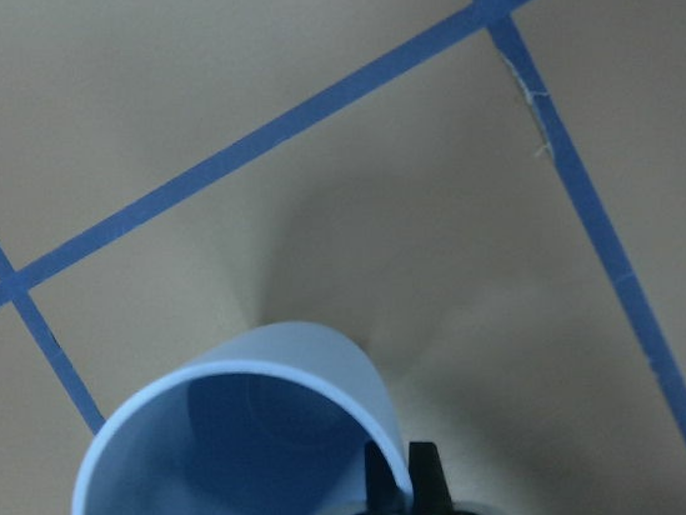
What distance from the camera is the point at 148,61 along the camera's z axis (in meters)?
0.259

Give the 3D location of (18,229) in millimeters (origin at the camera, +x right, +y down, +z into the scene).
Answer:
(-156, -13, 281)

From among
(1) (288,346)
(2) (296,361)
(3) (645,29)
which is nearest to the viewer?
(2) (296,361)

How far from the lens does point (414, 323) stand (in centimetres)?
26.1

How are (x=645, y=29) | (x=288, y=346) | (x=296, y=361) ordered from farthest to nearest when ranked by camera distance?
(x=645, y=29) > (x=288, y=346) > (x=296, y=361)

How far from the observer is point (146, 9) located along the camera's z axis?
0.255m

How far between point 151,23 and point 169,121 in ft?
0.139

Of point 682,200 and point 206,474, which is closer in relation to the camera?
point 206,474

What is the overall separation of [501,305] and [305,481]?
11.2 cm

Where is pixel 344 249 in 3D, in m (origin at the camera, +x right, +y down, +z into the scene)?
(0.001, -0.004, 0.260)

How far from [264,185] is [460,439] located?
14.8 centimetres

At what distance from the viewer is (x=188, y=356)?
0.922 feet

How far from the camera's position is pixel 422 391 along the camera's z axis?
0.267 meters

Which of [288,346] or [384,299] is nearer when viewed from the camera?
[288,346]

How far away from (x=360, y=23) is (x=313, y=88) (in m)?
0.033

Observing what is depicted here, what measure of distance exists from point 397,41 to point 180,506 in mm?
193

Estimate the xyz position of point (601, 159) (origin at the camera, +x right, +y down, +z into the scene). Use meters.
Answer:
(0.108, -0.041, 0.239)

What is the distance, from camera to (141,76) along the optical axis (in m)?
0.260

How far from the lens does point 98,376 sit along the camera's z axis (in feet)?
0.951

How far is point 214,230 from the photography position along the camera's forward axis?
0.268m

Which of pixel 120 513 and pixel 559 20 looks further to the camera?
pixel 559 20

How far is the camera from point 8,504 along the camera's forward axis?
1.024ft

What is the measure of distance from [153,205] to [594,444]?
0.754ft
